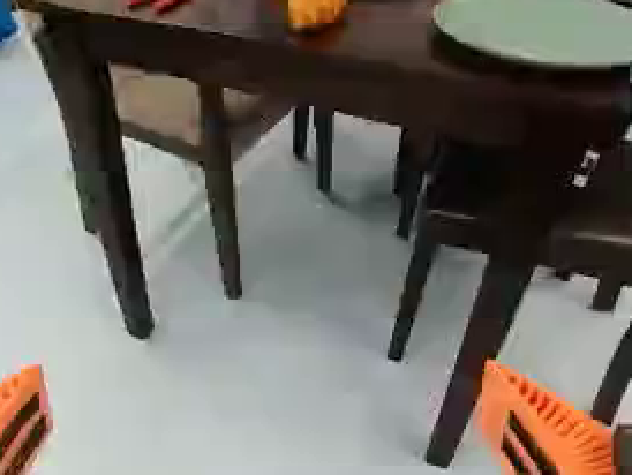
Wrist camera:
Query: Please identify which of the spot at pixel x=430, y=280 and the spot at pixel x=499, y=420 is nearest the camera.
Result: spot at pixel x=499, y=420
Query: Can you tell me which is farther away, the spot at pixel x=372, y=167 or the spot at pixel x=109, y=374?
Result: spot at pixel x=372, y=167
Query: Range to the spot at pixel x=531, y=307, in m? Just the number.
Result: 1.29
Query: What is the true 3D distance from the spot at pixel x=430, y=280 to the spot at pixel x=294, y=402, in m? Just the number.
Result: 0.48
Query: If you measured straight from the spot at pixel x=109, y=374 to the spot at pixel x=499, y=420 with a ruler, what would you get, in m? Just the number.
Result: 1.04
Query: Tell me how far into the scene the spot at pixel x=294, y=402 sits, measured from the camera. Answer in m. Just the number.
Result: 1.04
